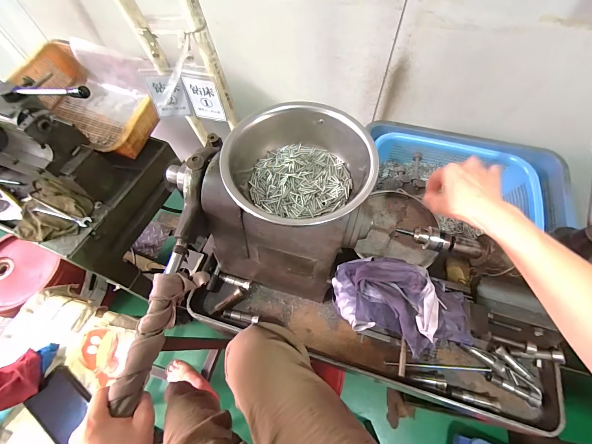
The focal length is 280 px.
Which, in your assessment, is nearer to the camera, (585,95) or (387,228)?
(387,228)

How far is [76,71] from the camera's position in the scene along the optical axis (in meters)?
0.855

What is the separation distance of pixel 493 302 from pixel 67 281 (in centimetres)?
128.2

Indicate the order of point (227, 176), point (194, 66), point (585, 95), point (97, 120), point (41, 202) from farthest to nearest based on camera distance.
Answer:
point (97, 120), point (41, 202), point (585, 95), point (194, 66), point (227, 176)

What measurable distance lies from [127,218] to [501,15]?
0.907 metres

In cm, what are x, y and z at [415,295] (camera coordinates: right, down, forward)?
(14.6, 9.1, 34.9)

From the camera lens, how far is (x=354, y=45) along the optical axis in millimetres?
638

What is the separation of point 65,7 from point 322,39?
0.840 m

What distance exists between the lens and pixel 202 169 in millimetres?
403

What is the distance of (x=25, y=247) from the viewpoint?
40.92 inches

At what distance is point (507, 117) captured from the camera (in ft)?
2.159

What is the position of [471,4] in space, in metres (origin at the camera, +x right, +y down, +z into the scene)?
(0.320, -0.397, 0.517)

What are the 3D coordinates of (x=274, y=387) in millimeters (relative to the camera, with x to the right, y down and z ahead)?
(-29, 226, 387)

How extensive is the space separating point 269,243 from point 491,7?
58.1 centimetres

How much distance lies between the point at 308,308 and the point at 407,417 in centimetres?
80.0

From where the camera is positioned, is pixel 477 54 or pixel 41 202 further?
pixel 41 202

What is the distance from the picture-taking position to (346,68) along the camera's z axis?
688 mm

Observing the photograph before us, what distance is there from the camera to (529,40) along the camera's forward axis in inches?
21.04

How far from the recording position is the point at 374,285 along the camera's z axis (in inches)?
14.29

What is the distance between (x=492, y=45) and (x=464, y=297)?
51.6 cm

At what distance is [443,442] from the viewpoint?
1.011 meters

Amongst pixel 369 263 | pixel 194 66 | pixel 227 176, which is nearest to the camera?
pixel 227 176

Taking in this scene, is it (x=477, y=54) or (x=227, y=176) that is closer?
(x=227, y=176)
